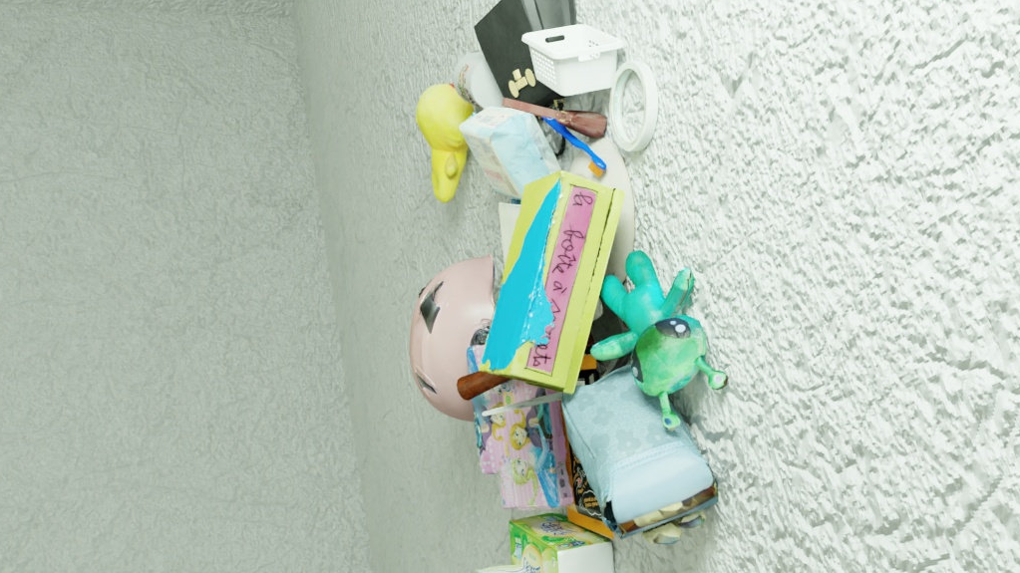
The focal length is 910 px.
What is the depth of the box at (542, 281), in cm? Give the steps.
Opposite edges: (577, 176), (526, 382)
Real span parallel to the image plane ≈ 22.6 cm
Span in pixels = √((577 - 526)² + (382 - 176)²) = 212 px
Depth = focal length · real span / span in pixels = 910 · 22.6 / 212 = 97.0 cm
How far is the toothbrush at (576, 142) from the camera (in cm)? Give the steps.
Opposite edges: (547, 117), (602, 175)
Real span parallel to the image plane ≈ 9.3 cm
Span in pixels = √((602 - 547)² + (175 - 117)²) = 80 px
Depth = focal length · real span / span in pixels = 910 · 9.3 / 80 = 105.8 cm
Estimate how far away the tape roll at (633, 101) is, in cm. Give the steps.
Opposite edges: (636, 60), (629, 153)
Real span parallel to the image plane ≈ 9.8 cm
Span in pixels = √((636 - 629)² + (153 - 60)²) = 93 px
Depth = focal length · real span / span in pixels = 910 · 9.8 / 93 = 95.9 cm
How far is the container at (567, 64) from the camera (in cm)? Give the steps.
Opposite edges: (523, 43), (624, 43)
Real span parallel to the image plane ≈ 11.3 cm
Span in pixels = 624 - 523 = 101 px
Depth = focal length · real span / span in pixels = 910 · 11.3 / 101 = 101.8 cm
